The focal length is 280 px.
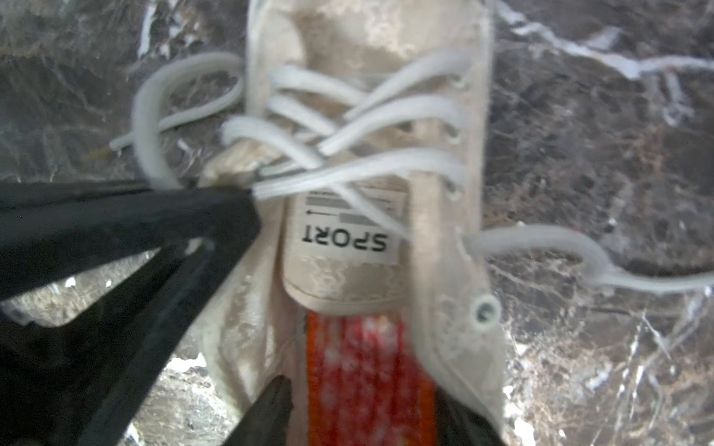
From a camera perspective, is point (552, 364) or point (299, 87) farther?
point (552, 364)

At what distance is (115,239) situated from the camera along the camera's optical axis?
5.8 centimetres

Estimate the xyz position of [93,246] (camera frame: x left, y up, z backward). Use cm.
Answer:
(5.1, -0.4, -5.5)

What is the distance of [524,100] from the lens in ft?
0.421

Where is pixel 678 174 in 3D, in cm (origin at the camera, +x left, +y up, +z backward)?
(-14.1, 2.0, -12.1)

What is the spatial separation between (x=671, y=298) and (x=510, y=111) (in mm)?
109

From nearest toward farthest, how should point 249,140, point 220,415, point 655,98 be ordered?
point 249,140
point 655,98
point 220,415

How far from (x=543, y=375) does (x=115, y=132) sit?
0.266 m

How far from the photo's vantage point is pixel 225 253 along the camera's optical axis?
79mm

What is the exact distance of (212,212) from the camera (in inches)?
2.91

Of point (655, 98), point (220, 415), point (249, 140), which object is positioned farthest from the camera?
point (220, 415)

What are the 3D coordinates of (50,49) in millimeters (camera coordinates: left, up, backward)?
(179, 95, -167)

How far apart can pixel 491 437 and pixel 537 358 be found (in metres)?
0.097

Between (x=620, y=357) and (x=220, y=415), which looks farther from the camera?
(x=220, y=415)

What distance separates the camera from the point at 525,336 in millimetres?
139

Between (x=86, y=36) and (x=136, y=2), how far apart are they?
0.121 feet

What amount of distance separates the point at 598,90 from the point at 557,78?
0.059ft

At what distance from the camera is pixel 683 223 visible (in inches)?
4.83

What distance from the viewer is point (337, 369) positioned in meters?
0.100

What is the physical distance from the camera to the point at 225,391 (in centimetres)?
9.3

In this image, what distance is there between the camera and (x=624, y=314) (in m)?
0.130

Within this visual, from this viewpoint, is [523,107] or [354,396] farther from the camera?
[523,107]

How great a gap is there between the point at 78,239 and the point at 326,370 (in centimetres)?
7.8
